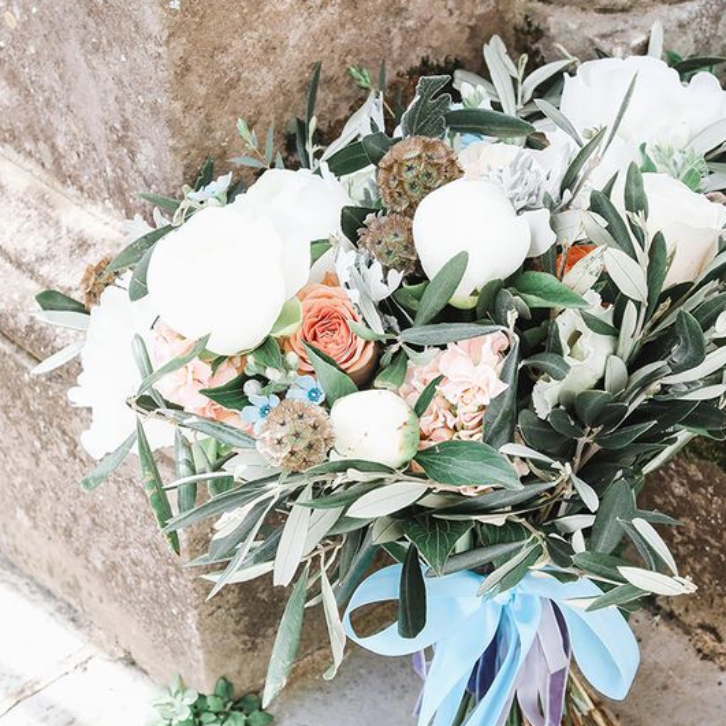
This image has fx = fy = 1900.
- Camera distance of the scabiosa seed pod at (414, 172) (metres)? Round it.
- About 0.94 meters.
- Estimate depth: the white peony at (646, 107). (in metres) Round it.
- About 1.01 meters.
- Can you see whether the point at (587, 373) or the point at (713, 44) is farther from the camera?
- The point at (713, 44).
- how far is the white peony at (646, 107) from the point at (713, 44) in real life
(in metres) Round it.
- About 0.21 meters.
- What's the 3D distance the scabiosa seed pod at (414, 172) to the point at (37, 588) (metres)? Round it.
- About 0.56 meters.
